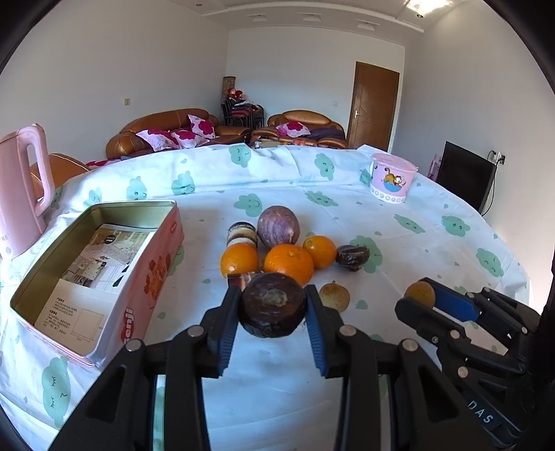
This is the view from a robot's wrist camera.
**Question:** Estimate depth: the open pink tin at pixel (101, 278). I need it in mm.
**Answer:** 176 mm.

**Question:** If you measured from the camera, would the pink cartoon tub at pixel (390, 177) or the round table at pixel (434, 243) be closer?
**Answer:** The round table.

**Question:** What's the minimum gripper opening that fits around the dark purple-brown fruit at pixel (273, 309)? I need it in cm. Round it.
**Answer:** 3 cm.

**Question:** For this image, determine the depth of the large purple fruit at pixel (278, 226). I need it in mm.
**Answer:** 214 mm.

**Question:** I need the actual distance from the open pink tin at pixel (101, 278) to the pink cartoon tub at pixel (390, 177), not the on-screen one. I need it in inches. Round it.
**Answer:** 19 in.

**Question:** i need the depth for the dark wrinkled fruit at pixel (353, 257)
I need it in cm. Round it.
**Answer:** 20 cm.

